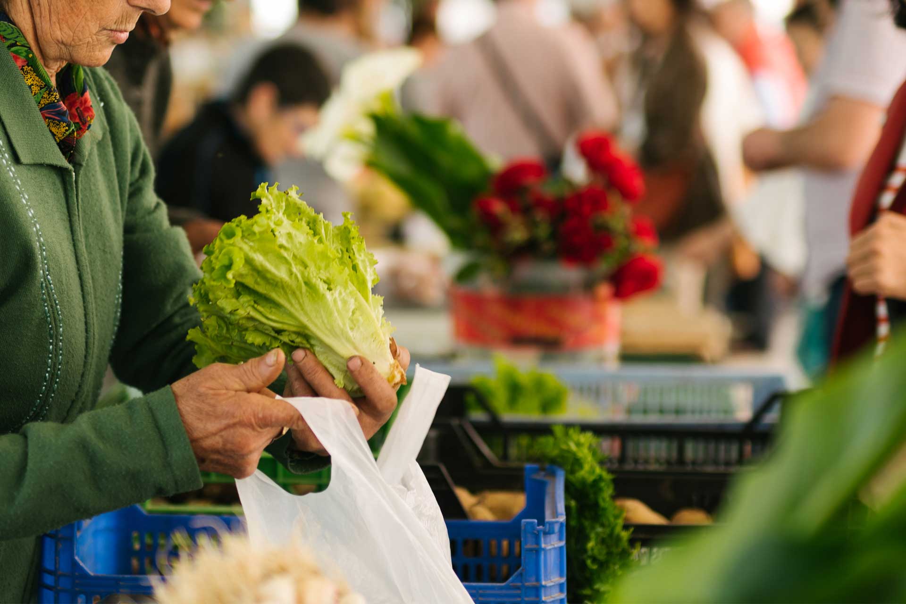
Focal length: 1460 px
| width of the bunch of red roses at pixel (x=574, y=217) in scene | 0.8 ft. |
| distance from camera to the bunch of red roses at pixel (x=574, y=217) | 8.3 ft. |
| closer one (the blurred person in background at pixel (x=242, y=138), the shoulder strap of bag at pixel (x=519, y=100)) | The blurred person in background. |
